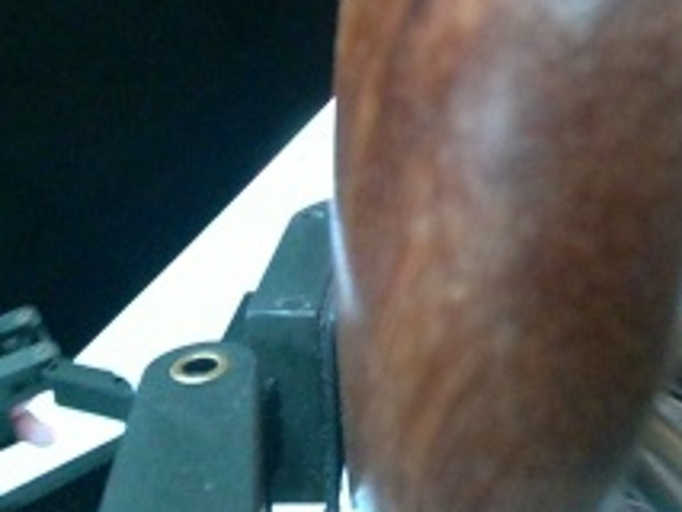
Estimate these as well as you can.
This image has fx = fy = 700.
The spot at pixel (x=43, y=244) sits 1.20 metres from the camera.
The spot at pixel (x=219, y=24) sits 1.21 metres from the camera.
The spot at pixel (x=46, y=40) sits 1.08 metres from the camera.
The spot at pixel (x=129, y=17) sits 1.13 metres from the camera.
The spot at pixel (x=139, y=196) sits 1.26 metres from the camera.
The spot at pixel (x=81, y=24) sits 1.10 metres from the camera.
The real-world distance between the spot at pixel (x=139, y=196) and the spot at pixel (x=219, y=24) is approximately 0.33 metres.
